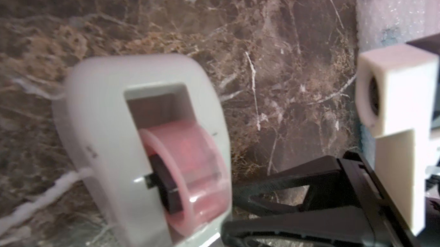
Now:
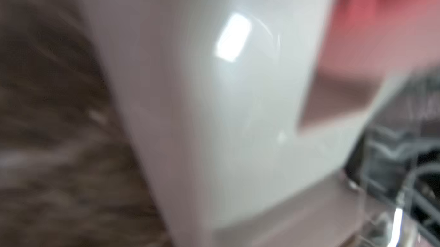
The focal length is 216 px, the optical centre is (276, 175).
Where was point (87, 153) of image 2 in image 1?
out of view
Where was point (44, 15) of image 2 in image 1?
[68, 213]
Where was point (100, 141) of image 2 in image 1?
out of view
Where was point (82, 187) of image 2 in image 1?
out of view
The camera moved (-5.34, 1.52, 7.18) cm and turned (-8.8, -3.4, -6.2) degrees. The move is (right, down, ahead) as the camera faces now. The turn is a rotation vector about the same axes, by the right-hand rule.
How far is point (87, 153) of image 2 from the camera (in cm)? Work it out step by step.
Match in image 1: out of view, so can't triangulate
Estimated depth ≈ 4.3 cm
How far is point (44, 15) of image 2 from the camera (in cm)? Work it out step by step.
Match in image 1: (68, 213)
Lens distortion: small, but non-square pixels can throw off triangulation
Estimated depth ≈ 3.5 cm
